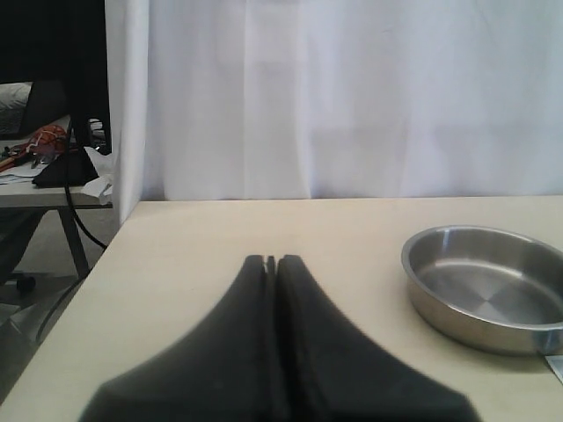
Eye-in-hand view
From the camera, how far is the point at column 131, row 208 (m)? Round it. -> 0.69 metres
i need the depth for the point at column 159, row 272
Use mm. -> 524 millimetres
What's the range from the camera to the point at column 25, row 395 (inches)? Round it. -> 14 inches
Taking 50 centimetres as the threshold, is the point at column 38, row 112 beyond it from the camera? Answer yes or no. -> yes
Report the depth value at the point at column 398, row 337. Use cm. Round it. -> 41 centimetres
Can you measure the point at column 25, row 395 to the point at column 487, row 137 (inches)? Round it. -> 26 inches
